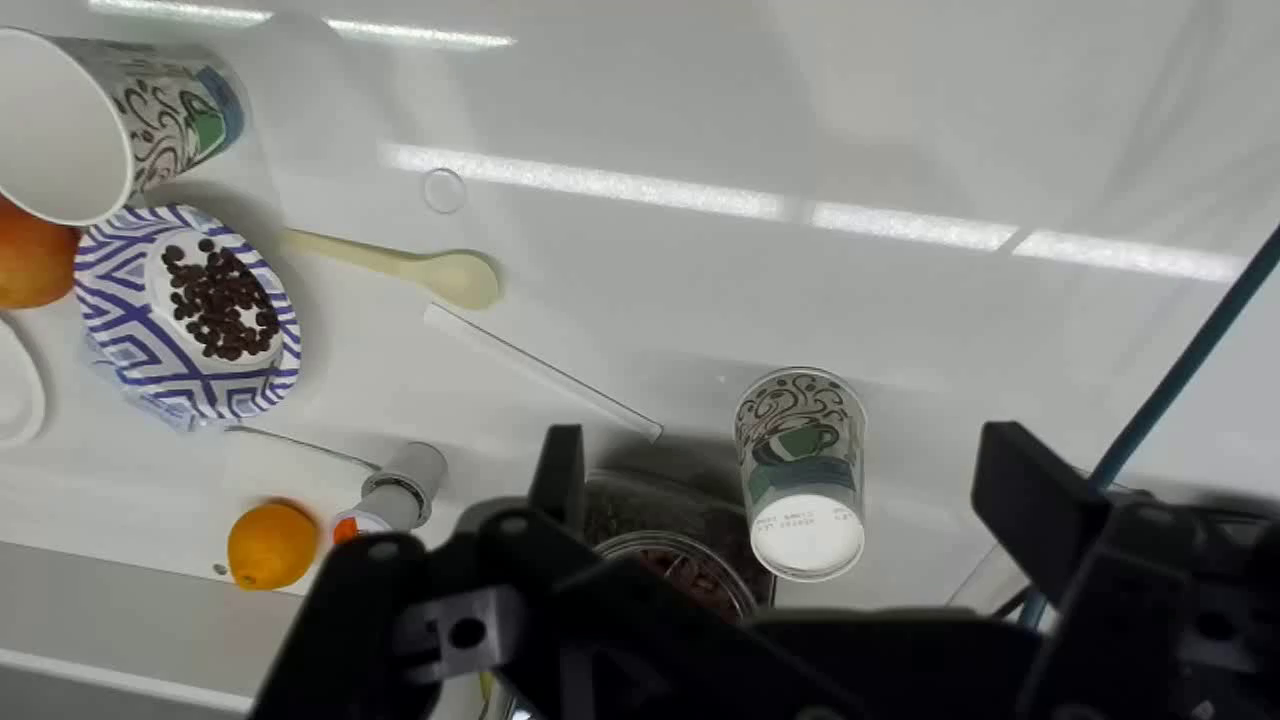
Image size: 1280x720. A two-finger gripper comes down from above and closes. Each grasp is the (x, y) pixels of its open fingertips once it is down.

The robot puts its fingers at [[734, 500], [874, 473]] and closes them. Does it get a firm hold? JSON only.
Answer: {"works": true}

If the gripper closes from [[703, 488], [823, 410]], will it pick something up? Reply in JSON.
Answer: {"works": false, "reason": "slips"}

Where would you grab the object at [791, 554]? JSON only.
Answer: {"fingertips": [[726, 493], [881, 489]]}

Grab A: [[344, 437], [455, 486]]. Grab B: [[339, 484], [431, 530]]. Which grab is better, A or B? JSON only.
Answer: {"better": "B", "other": "misses"}

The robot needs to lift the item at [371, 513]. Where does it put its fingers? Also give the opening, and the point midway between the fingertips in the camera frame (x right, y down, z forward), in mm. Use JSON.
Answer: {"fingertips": [[338, 481], [432, 521]], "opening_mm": 66, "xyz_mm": [-171, 90, 482]}

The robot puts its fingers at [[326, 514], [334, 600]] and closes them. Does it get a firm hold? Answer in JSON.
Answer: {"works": false, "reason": "misses"}

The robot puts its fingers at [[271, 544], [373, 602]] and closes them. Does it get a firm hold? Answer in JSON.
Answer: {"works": false, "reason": "finger_hits_object"}

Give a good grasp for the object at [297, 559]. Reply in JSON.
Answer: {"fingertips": [[219, 514], [325, 572]]}

